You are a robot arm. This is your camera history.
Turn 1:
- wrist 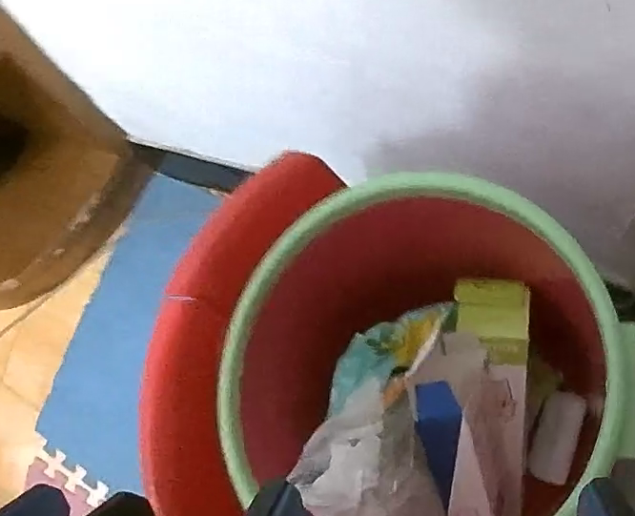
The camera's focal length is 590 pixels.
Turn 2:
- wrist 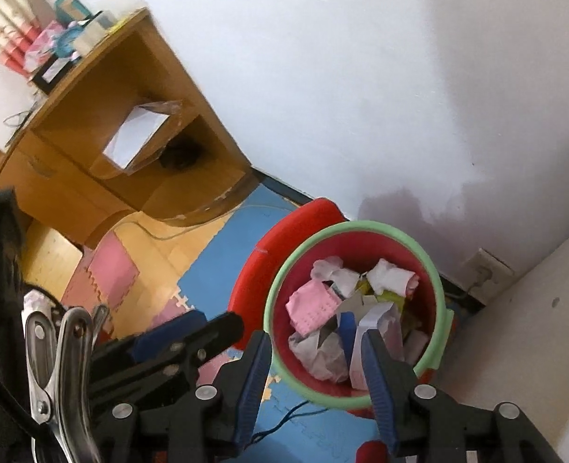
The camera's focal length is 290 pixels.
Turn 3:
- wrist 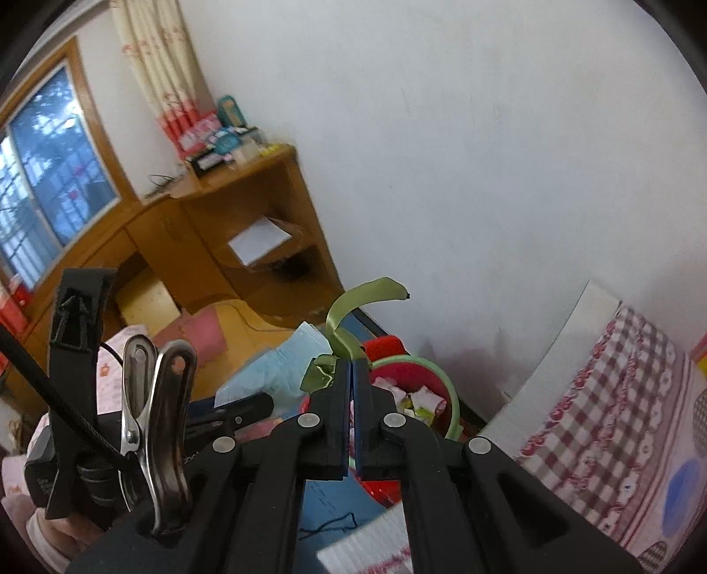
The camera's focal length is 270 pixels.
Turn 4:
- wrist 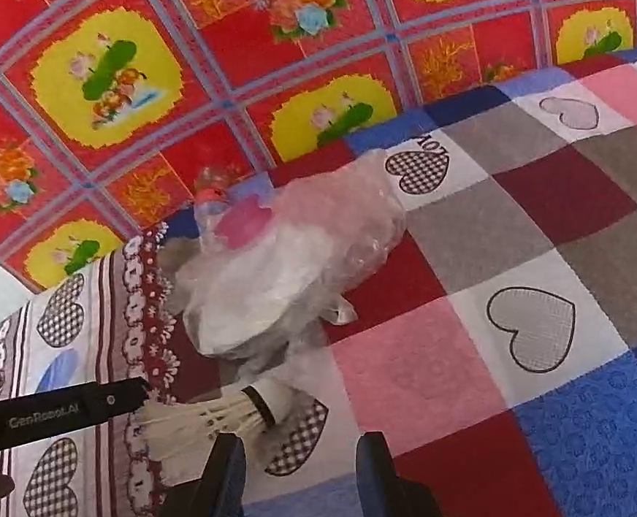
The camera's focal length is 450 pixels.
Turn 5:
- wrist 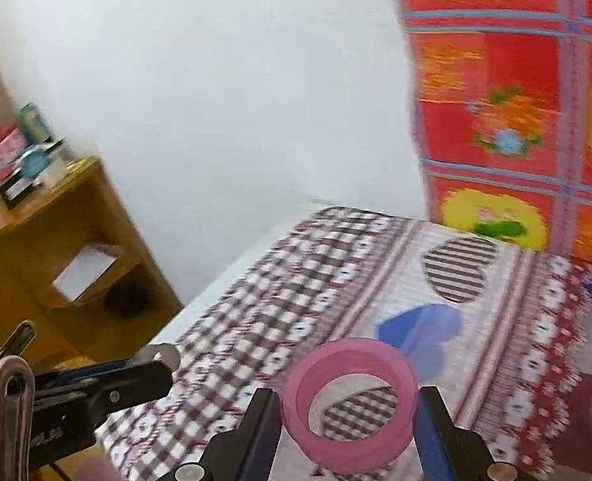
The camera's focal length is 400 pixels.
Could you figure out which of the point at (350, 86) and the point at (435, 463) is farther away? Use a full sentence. Of the point at (350, 86) and the point at (435, 463), the more distant from the viewpoint is the point at (350, 86).
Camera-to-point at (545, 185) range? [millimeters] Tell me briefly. The point at (545, 185) sits 306 mm from the camera.
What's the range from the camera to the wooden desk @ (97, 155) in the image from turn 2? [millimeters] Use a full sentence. The depth of the wooden desk @ (97, 155) in the image from turn 2 is 926 mm.
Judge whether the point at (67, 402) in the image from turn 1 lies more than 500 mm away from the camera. Yes.
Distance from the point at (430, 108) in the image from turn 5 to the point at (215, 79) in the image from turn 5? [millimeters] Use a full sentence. A straight line from the point at (215, 79) in the image from turn 5 to the point at (430, 108) in the image from turn 5 would be 325 mm long.
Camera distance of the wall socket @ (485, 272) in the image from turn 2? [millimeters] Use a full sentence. Looking through the camera, the wall socket @ (485, 272) in the image from turn 2 is about 468 mm away.
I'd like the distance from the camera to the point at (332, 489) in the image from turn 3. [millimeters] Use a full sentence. The z-distance from the camera to the point at (332, 489) in the image from turn 3 is 790 mm.
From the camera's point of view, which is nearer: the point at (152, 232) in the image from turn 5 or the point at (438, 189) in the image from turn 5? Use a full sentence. Of the point at (152, 232) in the image from turn 5 and the point at (438, 189) in the image from turn 5, the camera is closer to the point at (438, 189) in the image from turn 5.
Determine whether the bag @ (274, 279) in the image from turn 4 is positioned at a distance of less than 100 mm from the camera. No.
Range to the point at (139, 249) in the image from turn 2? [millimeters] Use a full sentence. The point at (139, 249) in the image from turn 2 lies at roughly 1288 mm from the camera.
